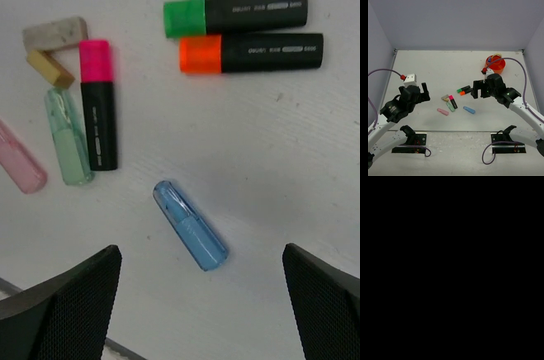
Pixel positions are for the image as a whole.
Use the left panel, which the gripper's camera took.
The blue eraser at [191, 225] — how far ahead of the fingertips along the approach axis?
74 millimetres
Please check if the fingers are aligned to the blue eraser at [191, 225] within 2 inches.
No
